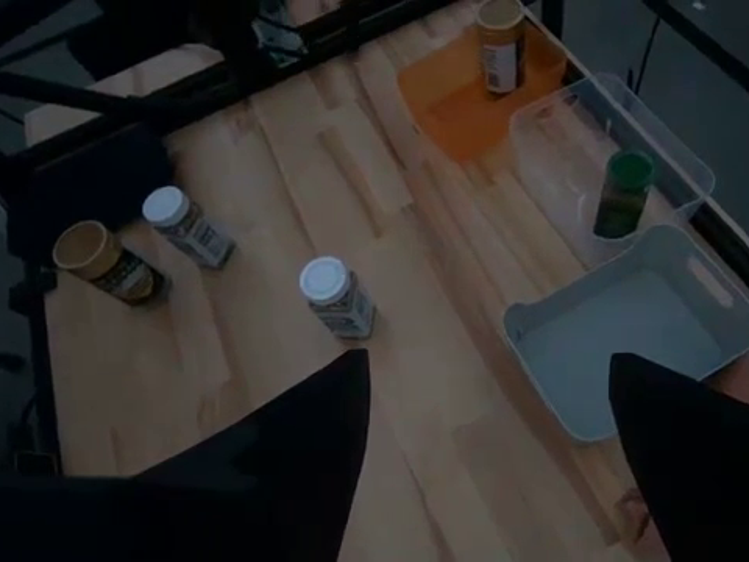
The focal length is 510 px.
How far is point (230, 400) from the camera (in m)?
0.540
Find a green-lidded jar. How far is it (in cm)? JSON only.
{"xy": [628, 181], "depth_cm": 47.1}
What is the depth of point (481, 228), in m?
0.598
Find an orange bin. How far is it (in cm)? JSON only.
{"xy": [457, 114], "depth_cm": 67.7}
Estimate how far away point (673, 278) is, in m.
0.516
